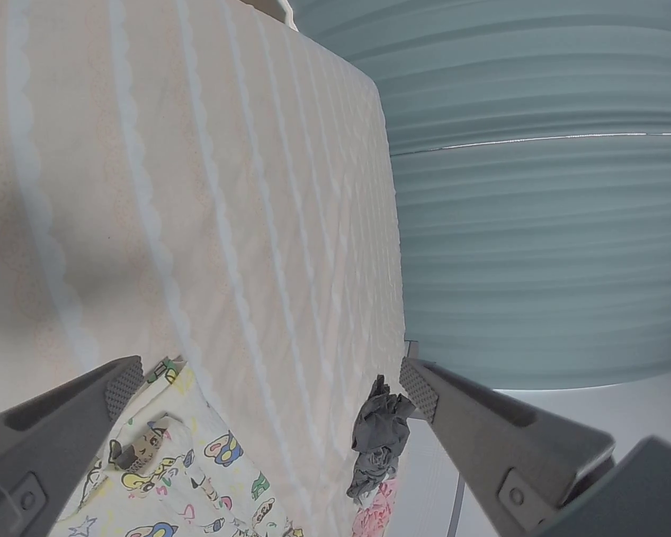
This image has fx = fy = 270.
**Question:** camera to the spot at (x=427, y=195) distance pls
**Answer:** 144.8 centimeters.

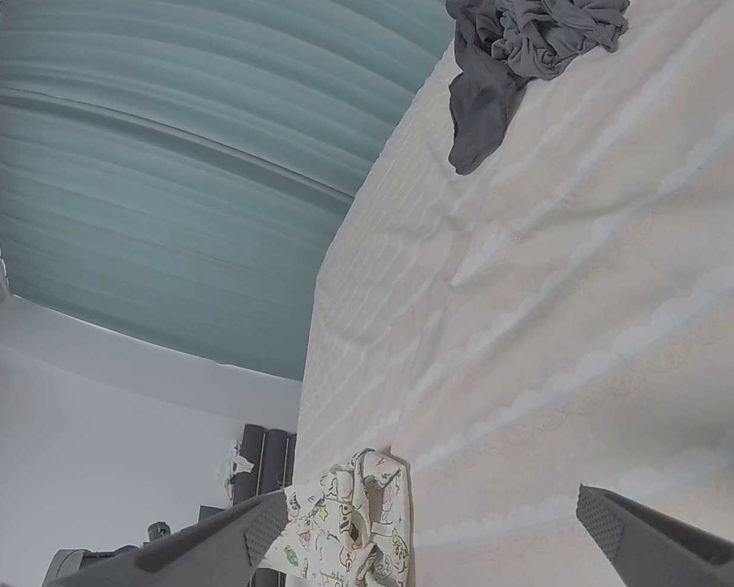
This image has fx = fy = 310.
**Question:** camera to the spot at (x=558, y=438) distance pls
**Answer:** 15.9 centimeters.

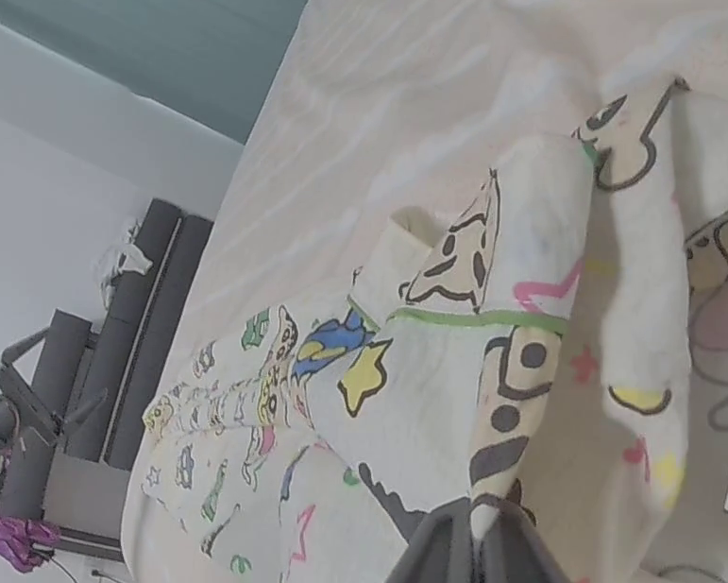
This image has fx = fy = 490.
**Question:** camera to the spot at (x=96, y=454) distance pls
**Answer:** 192.4 centimeters.

